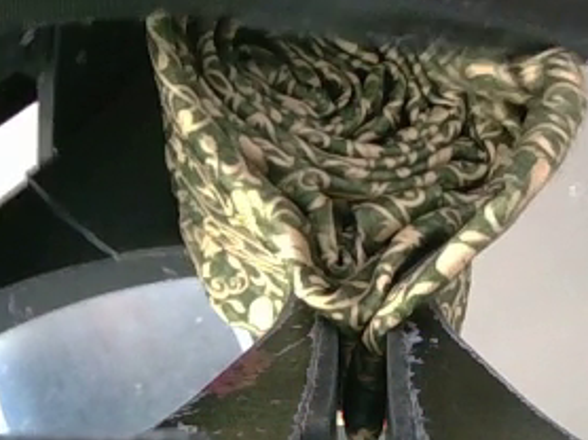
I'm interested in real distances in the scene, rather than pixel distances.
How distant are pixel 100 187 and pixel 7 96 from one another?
0.084ft

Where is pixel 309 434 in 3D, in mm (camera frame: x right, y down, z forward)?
(2, 19, 76)

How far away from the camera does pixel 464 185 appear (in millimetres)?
118

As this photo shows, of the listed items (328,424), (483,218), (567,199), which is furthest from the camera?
(567,199)

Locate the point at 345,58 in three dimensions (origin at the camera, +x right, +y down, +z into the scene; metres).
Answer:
(0.009, -0.027, 0.135)

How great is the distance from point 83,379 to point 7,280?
47.8 cm

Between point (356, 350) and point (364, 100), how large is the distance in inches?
1.62

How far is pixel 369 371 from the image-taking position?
0.095 m

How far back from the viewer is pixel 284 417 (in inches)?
3.21

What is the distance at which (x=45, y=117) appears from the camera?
17.1cm

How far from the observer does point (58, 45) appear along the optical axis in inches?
6.12

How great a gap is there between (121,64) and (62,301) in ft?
0.162

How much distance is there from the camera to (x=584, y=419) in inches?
13.09

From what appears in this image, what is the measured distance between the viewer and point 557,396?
0.340 meters

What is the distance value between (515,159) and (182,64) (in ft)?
0.173

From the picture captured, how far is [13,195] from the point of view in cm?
16.6

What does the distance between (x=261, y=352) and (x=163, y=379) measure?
457 mm

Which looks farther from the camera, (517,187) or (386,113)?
(386,113)

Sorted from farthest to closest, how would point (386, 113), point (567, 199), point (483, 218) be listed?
1. point (567, 199)
2. point (386, 113)
3. point (483, 218)

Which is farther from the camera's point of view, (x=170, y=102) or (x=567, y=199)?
(x=567, y=199)

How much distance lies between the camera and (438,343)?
10.2 cm

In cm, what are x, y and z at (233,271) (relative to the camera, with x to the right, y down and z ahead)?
(-1.0, 0.8, 13.9)
